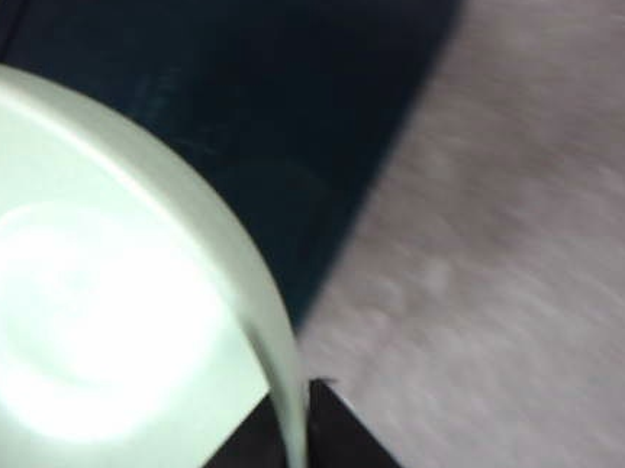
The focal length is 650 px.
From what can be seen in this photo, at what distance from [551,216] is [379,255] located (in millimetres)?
65

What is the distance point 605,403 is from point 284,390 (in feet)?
0.621

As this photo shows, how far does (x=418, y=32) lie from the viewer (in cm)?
24.4

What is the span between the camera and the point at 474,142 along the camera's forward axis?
0.248 m

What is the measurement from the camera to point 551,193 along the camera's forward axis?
24.6 cm

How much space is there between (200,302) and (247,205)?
0.113 meters

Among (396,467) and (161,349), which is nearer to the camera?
(396,467)

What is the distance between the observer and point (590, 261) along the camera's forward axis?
0.808 ft

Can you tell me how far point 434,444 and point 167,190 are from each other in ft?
0.636

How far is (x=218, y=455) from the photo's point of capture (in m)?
0.094

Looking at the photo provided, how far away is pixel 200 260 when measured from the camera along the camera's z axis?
9.5 cm

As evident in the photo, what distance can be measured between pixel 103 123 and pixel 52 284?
0.201 feet

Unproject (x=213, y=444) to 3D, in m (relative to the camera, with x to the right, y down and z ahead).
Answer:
(-0.022, 0.047, 0.144)

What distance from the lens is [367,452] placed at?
3.73 inches

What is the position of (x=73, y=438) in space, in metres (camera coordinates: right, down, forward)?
(-0.058, 0.050, 0.158)

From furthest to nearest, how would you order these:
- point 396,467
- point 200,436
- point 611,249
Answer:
point 611,249 → point 200,436 → point 396,467

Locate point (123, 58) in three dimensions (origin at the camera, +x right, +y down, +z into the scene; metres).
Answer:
(-0.073, -0.068, 0.255)

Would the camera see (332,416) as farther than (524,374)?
No

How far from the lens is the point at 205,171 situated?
0.834 feet

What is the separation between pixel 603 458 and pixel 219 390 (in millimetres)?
174

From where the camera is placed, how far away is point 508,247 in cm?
24.9

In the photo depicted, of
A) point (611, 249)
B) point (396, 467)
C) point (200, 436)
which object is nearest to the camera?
point (396, 467)

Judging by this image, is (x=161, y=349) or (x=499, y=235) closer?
(x=161, y=349)
